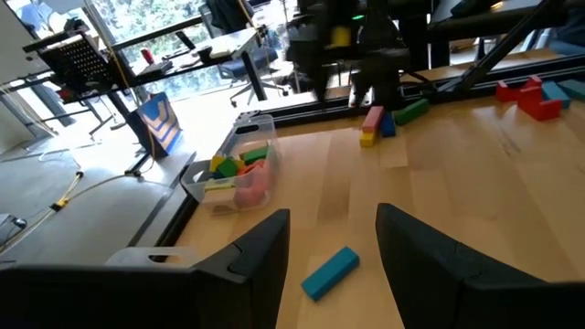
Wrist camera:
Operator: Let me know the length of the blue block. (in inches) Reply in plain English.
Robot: That's around 3.0 inches.
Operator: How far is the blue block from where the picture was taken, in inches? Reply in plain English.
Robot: I'd estimate 14.0 inches.
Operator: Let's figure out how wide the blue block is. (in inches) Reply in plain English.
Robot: The blue block: about 1.1 inches.
